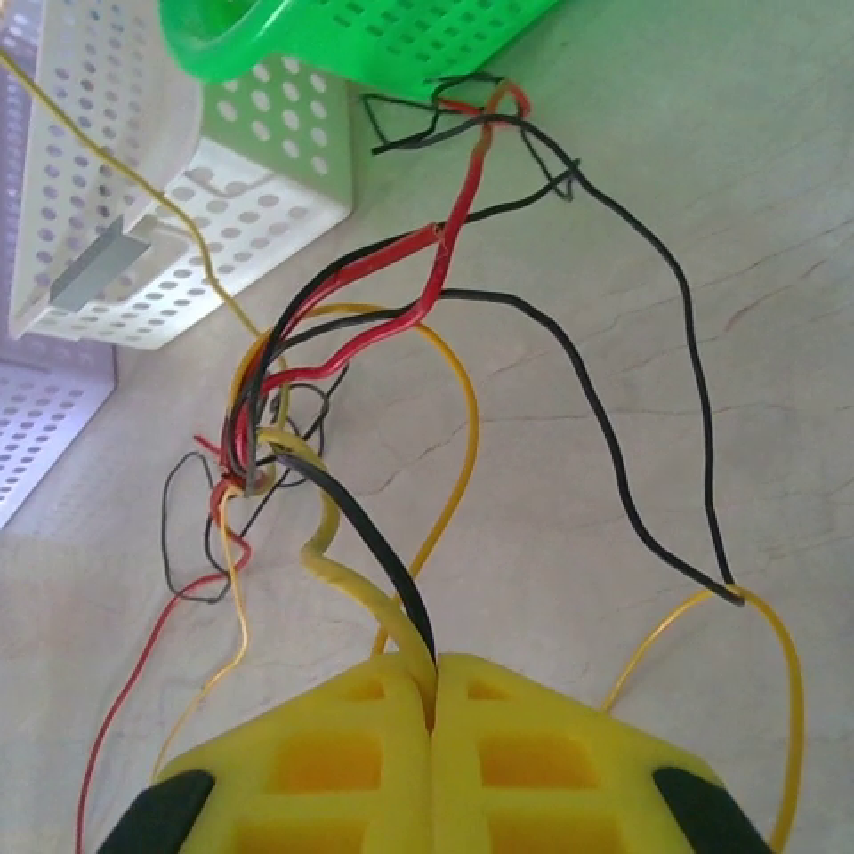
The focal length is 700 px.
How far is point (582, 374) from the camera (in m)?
0.22
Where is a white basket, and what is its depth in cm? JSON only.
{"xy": [251, 152], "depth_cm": 26.9}
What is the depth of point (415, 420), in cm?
26.7
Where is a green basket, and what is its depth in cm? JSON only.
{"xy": [394, 45], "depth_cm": 24.0}
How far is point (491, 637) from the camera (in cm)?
22.5
